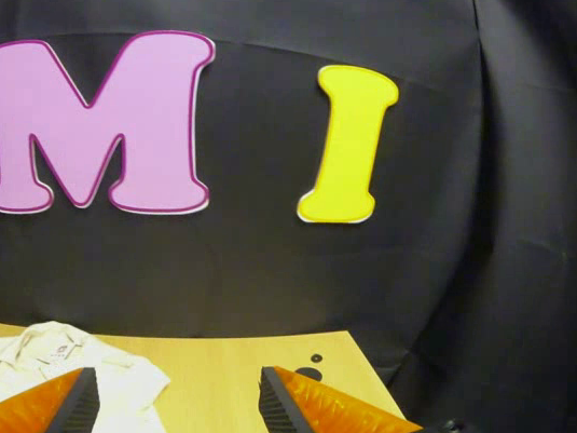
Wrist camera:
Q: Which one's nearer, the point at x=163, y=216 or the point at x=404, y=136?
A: point at x=163, y=216
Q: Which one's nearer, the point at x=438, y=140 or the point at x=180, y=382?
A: point at x=180, y=382
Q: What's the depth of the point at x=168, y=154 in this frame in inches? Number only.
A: 18.7
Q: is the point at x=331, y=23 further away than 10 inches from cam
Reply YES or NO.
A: YES
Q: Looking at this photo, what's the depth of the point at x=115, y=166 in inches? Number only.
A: 17.9
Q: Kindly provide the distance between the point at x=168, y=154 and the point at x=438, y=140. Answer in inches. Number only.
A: 20.5
